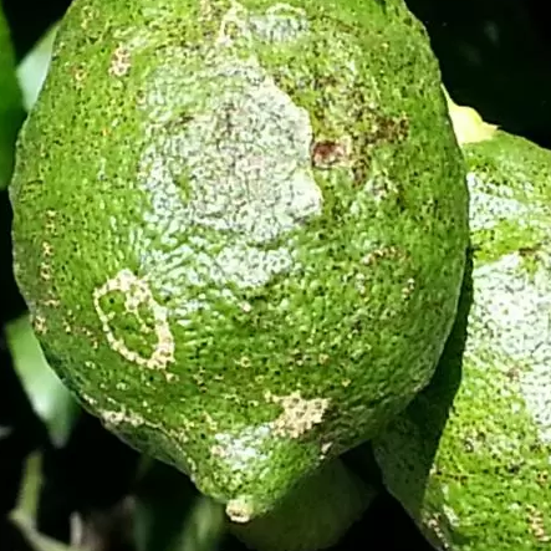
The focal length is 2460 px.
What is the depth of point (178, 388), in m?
0.313
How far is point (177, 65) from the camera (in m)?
0.312
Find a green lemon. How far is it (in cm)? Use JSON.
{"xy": [240, 193], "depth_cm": 30.7}
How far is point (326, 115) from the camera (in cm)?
31.0
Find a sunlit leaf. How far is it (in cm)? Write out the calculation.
Location: (41, 382)
Edge pixels: (11, 321), (69, 438)
Size in pixels = √((69 - 11)² + (438 - 321)²) = 131 px
Actual size ≈ 2.4 cm
Depth = focal length × actual size / size in pixels = 2460 × 2.4 / 131 = 45.1 cm
